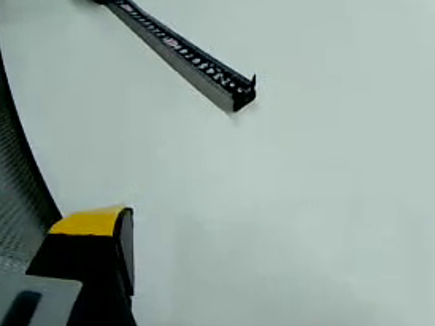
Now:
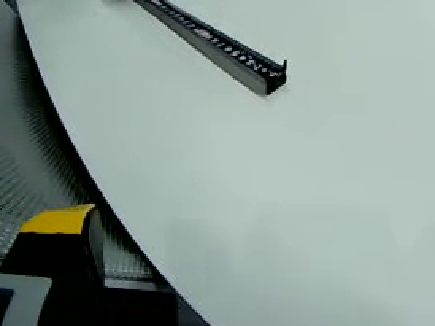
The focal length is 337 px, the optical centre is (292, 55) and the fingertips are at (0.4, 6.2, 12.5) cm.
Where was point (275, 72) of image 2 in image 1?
[243, 87]
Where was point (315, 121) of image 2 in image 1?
[284, 140]
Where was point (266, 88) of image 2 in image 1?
[234, 105]
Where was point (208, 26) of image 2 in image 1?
[178, 35]
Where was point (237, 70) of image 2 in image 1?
[204, 84]
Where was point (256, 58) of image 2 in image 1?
[224, 71]
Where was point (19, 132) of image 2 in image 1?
out of view
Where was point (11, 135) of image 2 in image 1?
out of view
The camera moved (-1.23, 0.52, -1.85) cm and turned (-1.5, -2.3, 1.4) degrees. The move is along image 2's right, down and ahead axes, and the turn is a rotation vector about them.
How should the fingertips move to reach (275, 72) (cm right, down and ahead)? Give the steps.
Same point in image 1: (243, 87)
Lens distortion: small
With the camera's turn undone = (243, 87) rotated by (1.5, 2.3, -1.4) degrees = (258, 79)
Shift in x = 258 − 275 = -17 px
Pixels from centre = 258 − 292 = -34 px
Depth = (focal length × move right − pixels from centre × move ahead) ÷ shift = (337 × (-1.23) − (-34) × (-1.85)) ÷ (-17) = (-414.51 − 62.9) ÷ (-17) = -477.41 ÷ (-17) = 28.1 cm
Right of the camera = (x − centre x) × depth ÷ focal length = (275 − 292) × 28.1 ÷ 337 = -1.4 cm
Down from the camera = (y − centre y) × depth ÷ focal length = (72 − 55) × 28.1 ÷ 337 = 1.4 cm
From the fingertips = (right, down, depth) − fingertips = (-1.4, 1.4, 28.1) − (0.4, 6.2, 12.5) = (-1.8, -4.8, 15.6) cm
Between the fingers? no
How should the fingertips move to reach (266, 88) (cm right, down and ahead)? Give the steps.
Same point in image 1: (234, 105)
Lens distortion: small
With the camera's turn undone = (234, 105) rotated by (1.5, 2.3, -1.4) degrees = (249, 97)
Shift in x = 249 − 266 = -17 px
Pixels from centre = 249 − 292 = -43 px
Depth = (focal length × move right − pixels from centre × move ahead) ÷ shift = (337 × (-1.23) − (-43) × (-1.85)) ÷ (-17) = (-414.51 − 79.55) ÷ (-17) = -494.06 ÷ (-17) = 29.1 cm
Right of the camera = (x − centre x) × depth ÷ focal length = (266 − 292) × 29.1 ÷ 337 = -2.2 cm
Down from the camera = (y − centre y) × depth ÷ focal length = (88 − 55) × 29.1 ÷ 337 = 2.8 cm
From the fingertips = (right, down, depth) − fingertips = (-2.2, 2.8, 29.1) − (0.4, 6.2, 12.5) = (-2.6, -3.4, 16.6) cm
Between the fingers? no
